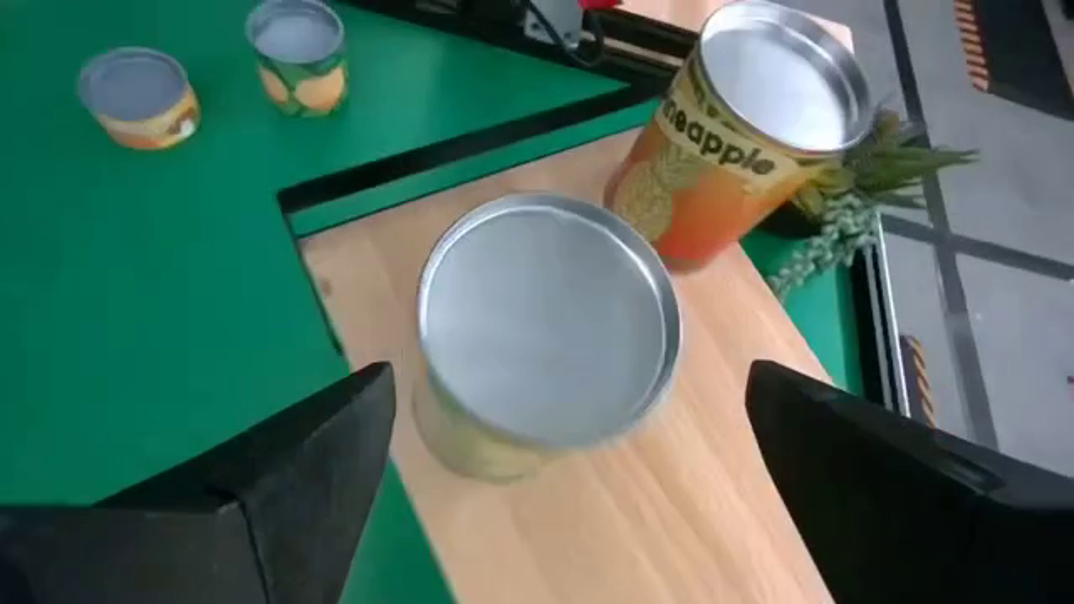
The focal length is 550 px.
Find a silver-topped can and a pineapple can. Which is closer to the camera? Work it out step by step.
Silver-topped can: at (546, 336), depth: about 14.7 cm
Pineapple can: at (757, 116), depth: about 18.3 cm
Compare the depths: 14.7 < 18.3
Answer: silver-topped can
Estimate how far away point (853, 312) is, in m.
0.469
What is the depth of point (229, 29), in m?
0.447
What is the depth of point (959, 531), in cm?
6.3
